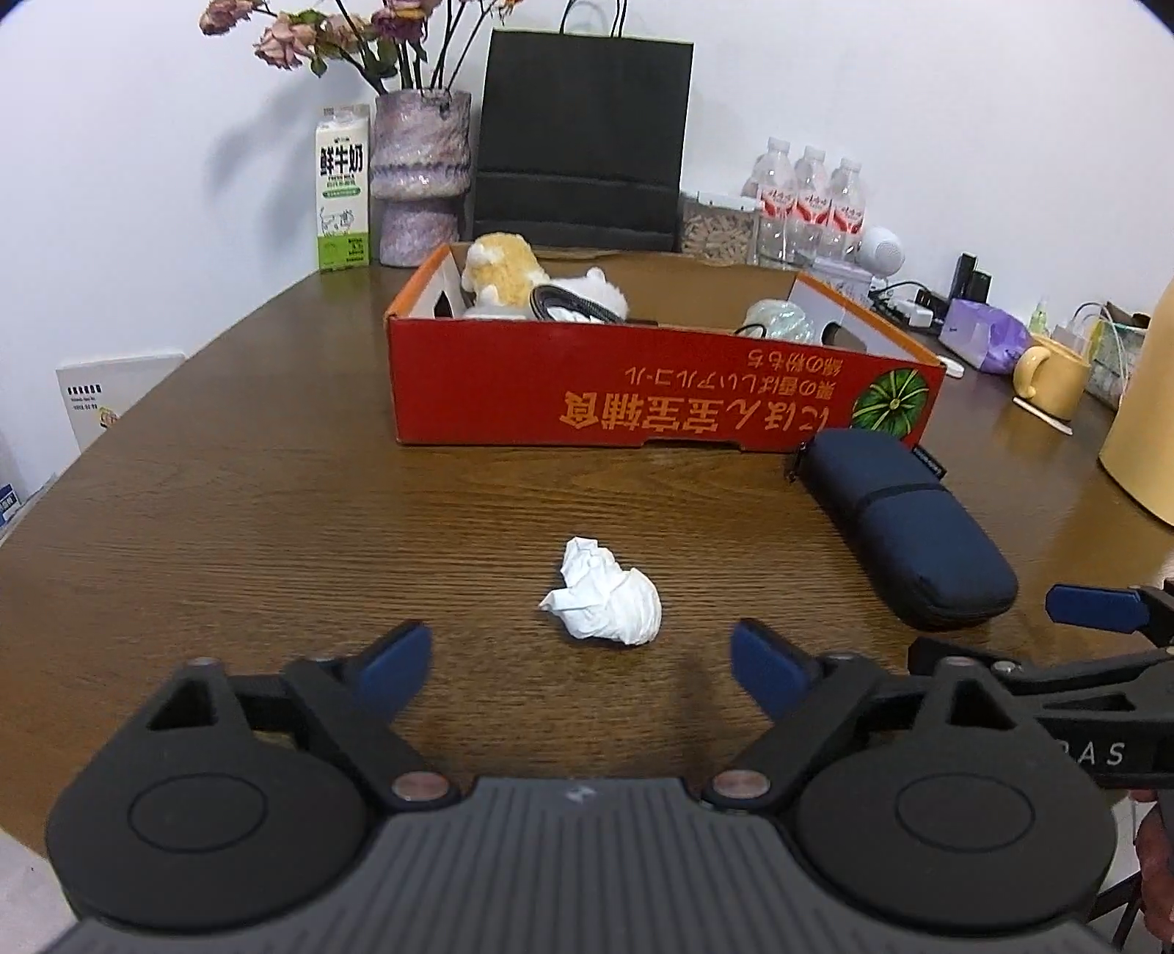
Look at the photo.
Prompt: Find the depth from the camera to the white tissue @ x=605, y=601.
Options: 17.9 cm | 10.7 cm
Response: 17.9 cm

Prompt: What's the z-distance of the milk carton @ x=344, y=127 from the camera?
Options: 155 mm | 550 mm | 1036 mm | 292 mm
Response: 550 mm

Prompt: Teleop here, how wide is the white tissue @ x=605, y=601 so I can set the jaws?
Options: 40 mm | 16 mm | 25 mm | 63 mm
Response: 40 mm

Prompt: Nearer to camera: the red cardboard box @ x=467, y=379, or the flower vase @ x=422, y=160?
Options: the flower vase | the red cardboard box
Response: the red cardboard box

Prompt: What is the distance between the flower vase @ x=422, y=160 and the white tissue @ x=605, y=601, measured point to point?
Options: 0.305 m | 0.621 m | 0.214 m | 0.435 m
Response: 0.621 m

